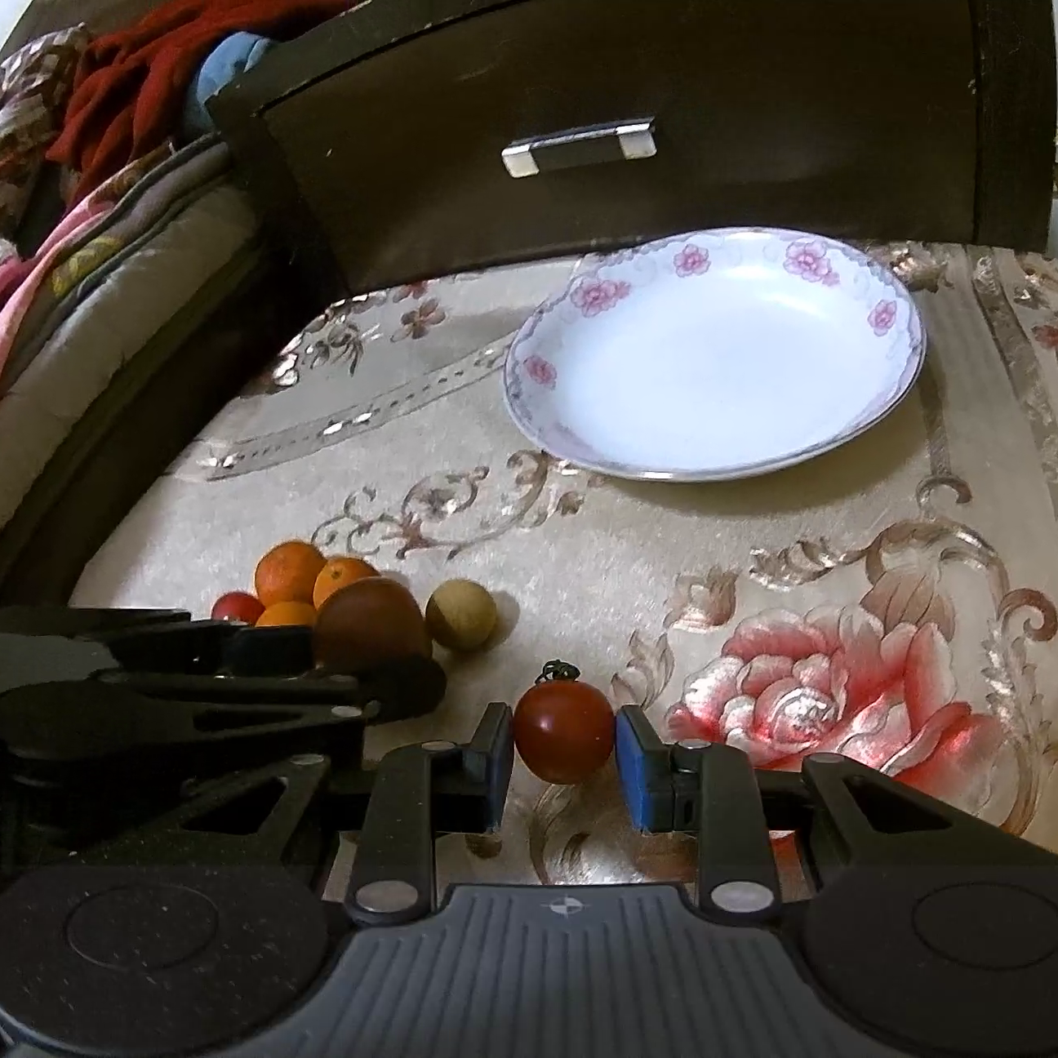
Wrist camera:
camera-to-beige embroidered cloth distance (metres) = 0.163
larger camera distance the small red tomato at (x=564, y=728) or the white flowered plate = white flowered plate
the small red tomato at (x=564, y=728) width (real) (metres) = 0.025
